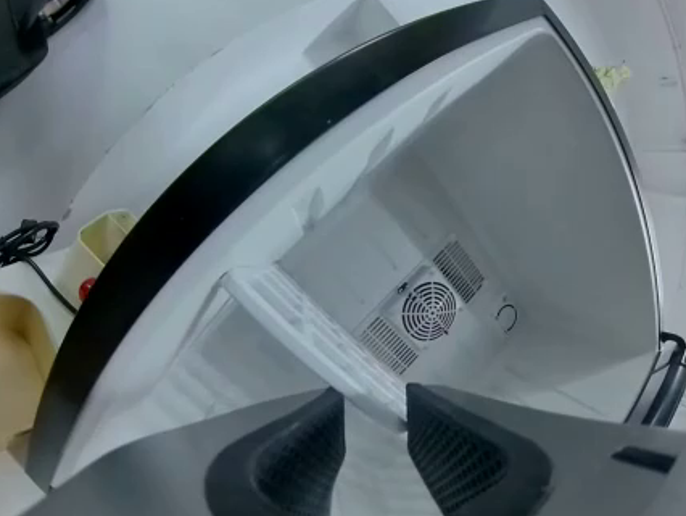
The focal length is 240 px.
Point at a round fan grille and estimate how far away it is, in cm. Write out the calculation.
Position in the image: (425, 307)
Opposite edges: (429, 281), (429, 341)
Size in the image = 341 - 281 = 60 px
Physical size ≈ 8.1 cm
Depth = focal length * physical size / size in the image = 240 * 8.1 / 60 = 32.4 cm
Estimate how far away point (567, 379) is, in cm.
24.9
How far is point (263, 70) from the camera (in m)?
0.42
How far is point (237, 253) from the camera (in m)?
0.09
